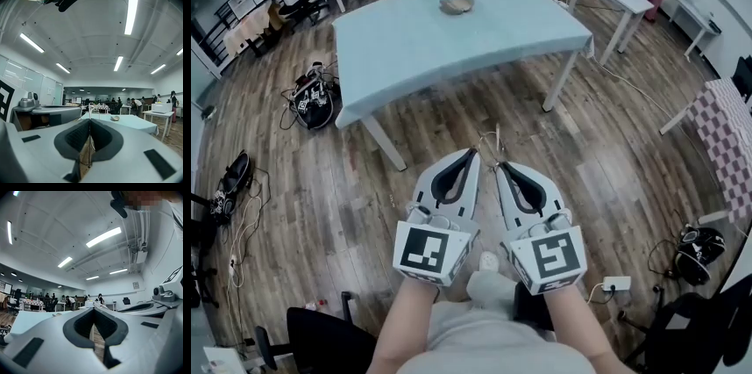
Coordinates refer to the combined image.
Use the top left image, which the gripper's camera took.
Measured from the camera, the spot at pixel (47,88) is 3.0 m away.
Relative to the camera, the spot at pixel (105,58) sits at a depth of 3.1 m.
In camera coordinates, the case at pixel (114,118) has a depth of 0.9 m.
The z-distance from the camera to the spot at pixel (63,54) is 2.8 m.
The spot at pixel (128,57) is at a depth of 2.6 m.
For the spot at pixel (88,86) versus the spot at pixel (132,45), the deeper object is the spot at pixel (88,86).
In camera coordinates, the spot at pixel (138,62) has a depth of 2.6 m.
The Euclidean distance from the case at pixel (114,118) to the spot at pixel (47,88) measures 3.9 m.
